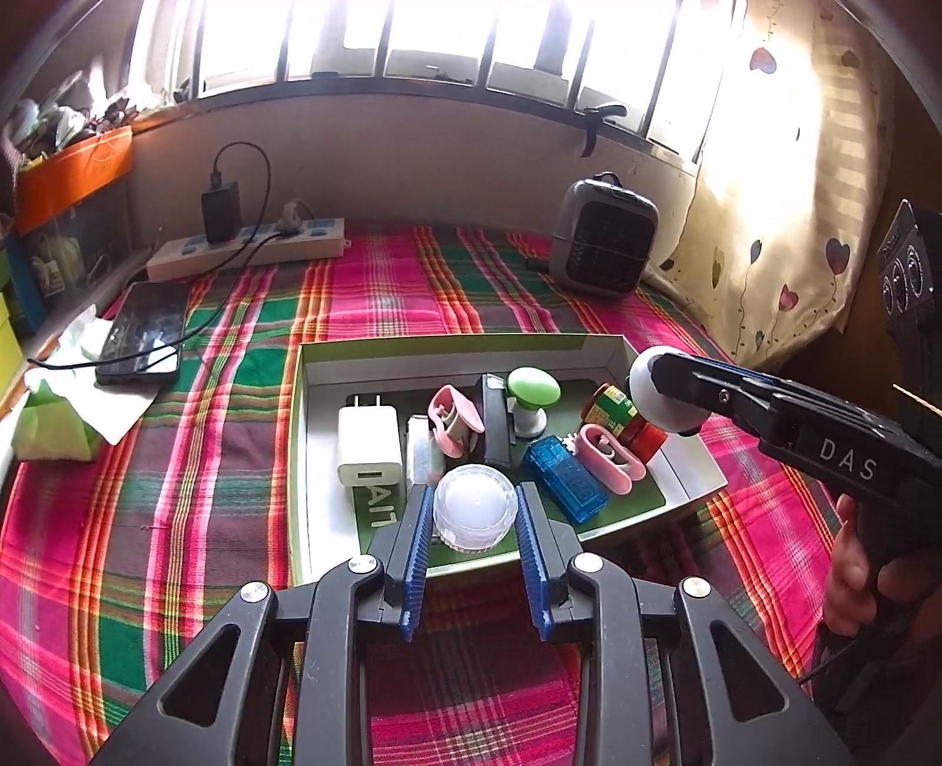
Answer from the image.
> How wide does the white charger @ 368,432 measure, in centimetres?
My estimate is 3.2 cm.
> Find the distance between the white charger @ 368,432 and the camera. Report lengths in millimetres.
The depth is 183 mm.
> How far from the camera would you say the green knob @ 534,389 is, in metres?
The depth is 0.215 m.
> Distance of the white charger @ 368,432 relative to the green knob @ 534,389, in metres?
They're about 0.099 m apart.
